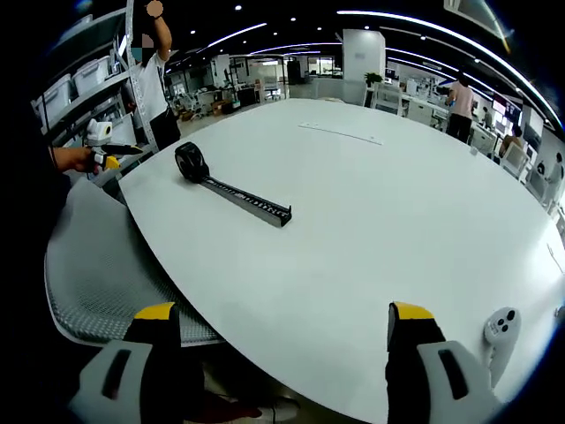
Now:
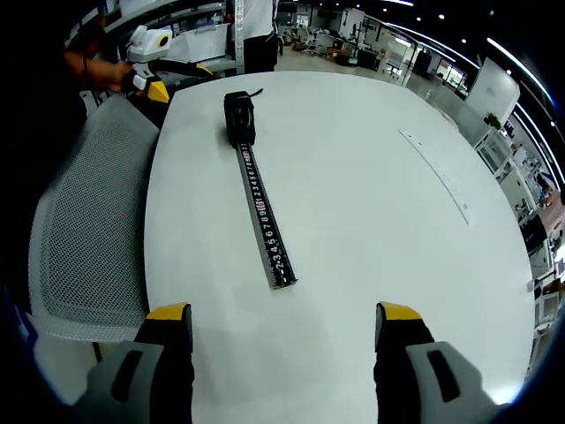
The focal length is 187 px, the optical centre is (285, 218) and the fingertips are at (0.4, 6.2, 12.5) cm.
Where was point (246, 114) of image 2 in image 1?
[198, 154]
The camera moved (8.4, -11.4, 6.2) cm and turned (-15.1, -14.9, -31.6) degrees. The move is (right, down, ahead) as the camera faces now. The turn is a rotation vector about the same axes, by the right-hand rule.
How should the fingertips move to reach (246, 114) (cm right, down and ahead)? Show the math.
Same point in image 1: (198, 154)
Lens distortion: noticeable, but triangulation still works here
Corrected for the turn = (198, 154) rotated by (15.1, 14.9, 31.6) degrees = (304, 72)
Disparity in x = 304 − 246 = 58 px
Pixels from centre = 304 − 285 = 19 px
Depth = (focal length × move right − pixels from centre × move ahead) ÷ disparity = (187 × 8.4 − 19 × 6.2) ÷ 58 = (1570.8 − 117.8) ÷ 58 = 1453 ÷ 58 = 25.1 cm
Right of the camera ≈ -5.9 cm
Down from the camera ≈ -16.1 cm
From the fingertips = (right, down, depth) − fingertips = (-5.9, -16.1, 25.1) − (0.4, 6.2, 12.5) = (-6.3, -22.3, 12.6) cm
If I closed now, would that point be between the fingertips? no
